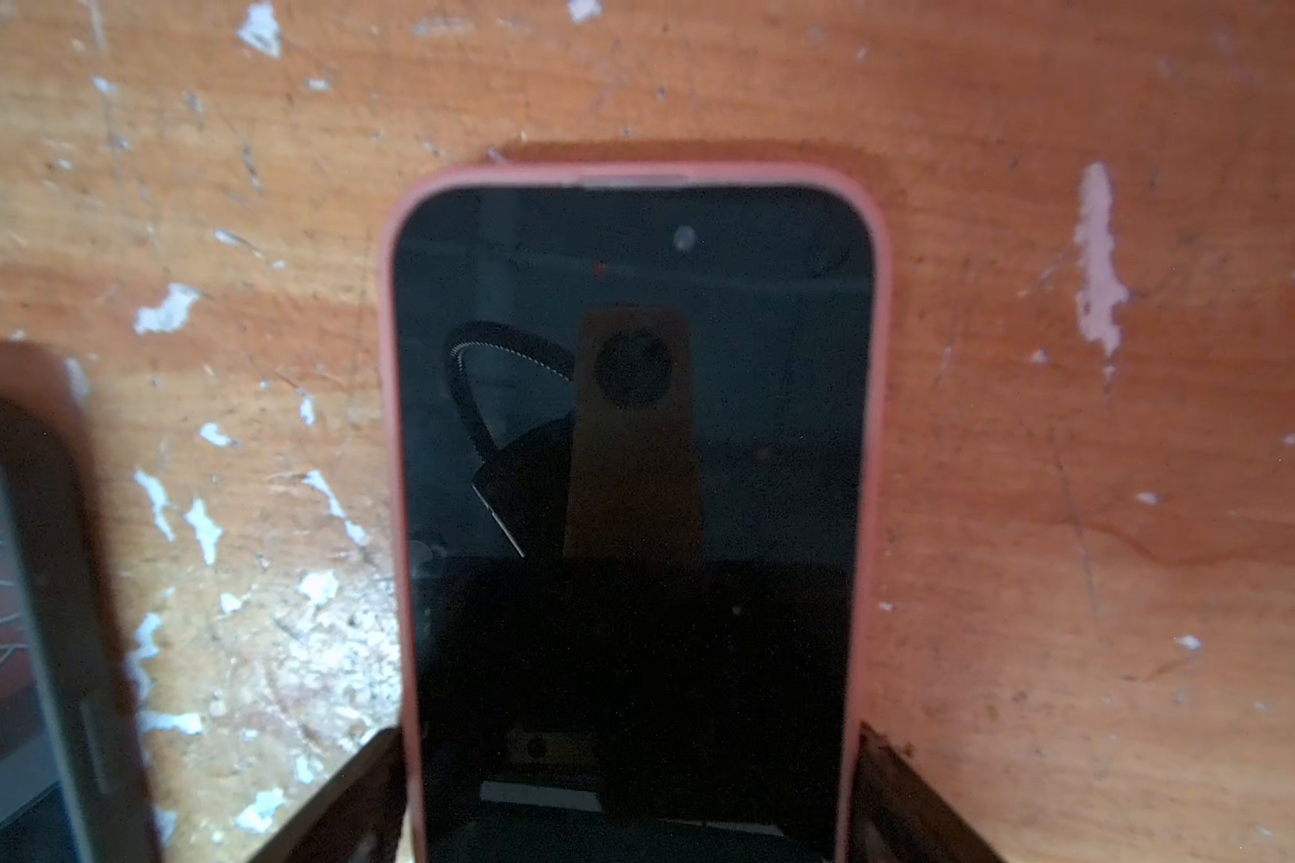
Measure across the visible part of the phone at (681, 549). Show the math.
True size: about 7.7 cm
Edges: (401, 549), (874, 549)
Apparent size = 874 - 401 = 473 px
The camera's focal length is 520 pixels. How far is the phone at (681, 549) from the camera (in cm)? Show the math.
Depth = focal length * true size / apparent size = 520 * 7.7 / 473 = 8.5 cm
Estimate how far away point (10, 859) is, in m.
0.09
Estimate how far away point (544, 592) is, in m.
0.09
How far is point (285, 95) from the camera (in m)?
0.08
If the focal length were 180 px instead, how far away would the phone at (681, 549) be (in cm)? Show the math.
Depth = focal length * true size / apparent size = 180 * 7.7 / 473 = 2.9 cm
